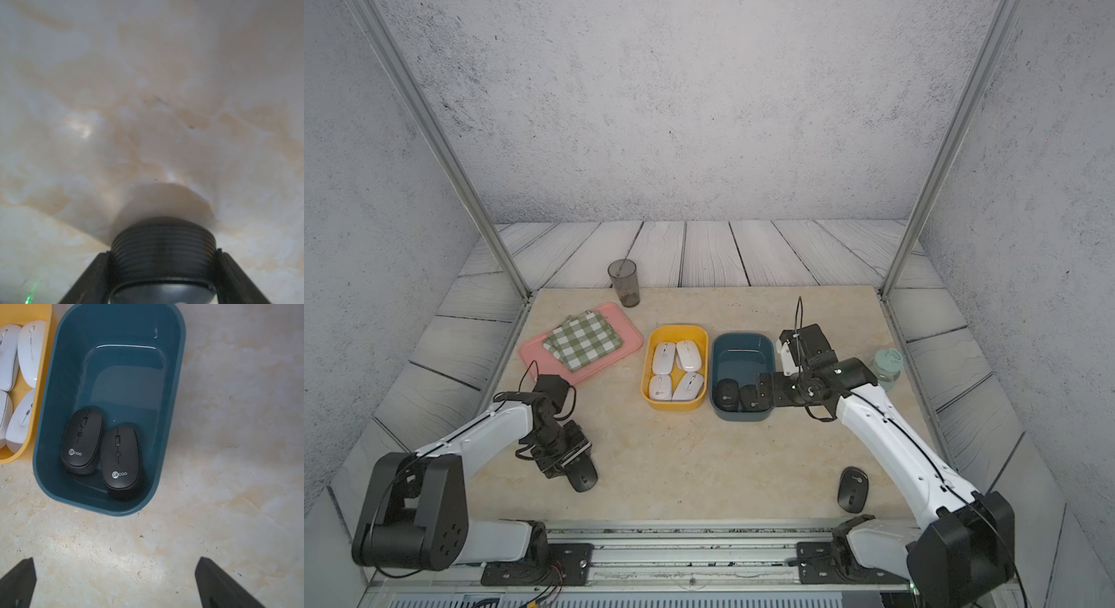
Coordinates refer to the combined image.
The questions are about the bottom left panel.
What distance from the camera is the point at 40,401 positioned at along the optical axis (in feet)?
0.667

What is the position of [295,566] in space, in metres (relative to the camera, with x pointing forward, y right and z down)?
(0.244, 0.171, 0.127)

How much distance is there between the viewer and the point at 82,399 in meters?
0.258

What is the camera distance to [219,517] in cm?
24.9

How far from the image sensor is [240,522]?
248 millimetres

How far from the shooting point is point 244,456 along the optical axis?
0.836 ft

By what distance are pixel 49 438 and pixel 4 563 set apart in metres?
0.233

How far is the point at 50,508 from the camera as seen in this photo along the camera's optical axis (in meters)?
0.251

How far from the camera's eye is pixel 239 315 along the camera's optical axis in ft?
0.882

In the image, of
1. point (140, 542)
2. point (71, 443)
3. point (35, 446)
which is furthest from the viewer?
point (140, 542)

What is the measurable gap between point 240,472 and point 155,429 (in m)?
0.123

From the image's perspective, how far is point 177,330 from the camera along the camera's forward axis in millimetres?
210

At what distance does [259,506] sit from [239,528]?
36mm

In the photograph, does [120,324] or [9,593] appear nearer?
[9,593]

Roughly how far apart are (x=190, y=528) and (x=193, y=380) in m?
0.195

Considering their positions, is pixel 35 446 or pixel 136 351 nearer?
pixel 35 446

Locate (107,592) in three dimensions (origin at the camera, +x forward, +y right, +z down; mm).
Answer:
(242, -68, 193)
